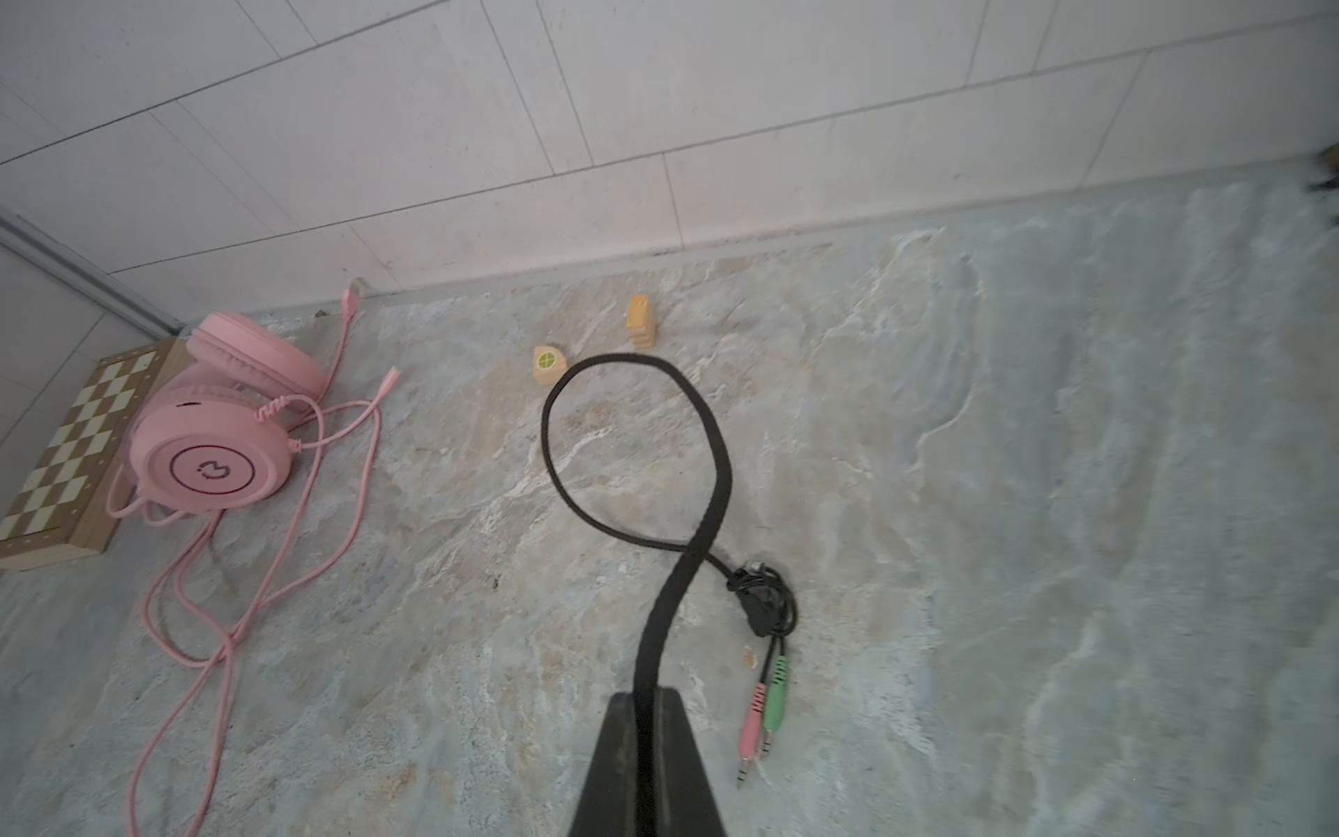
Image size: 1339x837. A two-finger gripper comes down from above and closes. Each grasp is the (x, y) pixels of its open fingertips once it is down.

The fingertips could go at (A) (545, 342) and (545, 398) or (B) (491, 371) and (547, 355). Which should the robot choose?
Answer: A

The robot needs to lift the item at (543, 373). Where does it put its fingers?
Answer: [[527, 387], [575, 352]]

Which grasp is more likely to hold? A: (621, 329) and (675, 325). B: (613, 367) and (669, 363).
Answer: A

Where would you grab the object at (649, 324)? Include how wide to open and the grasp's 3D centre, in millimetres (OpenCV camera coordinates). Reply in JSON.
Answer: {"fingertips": [[615, 326], [681, 329]], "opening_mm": 59, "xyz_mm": [2, -93, 385]}

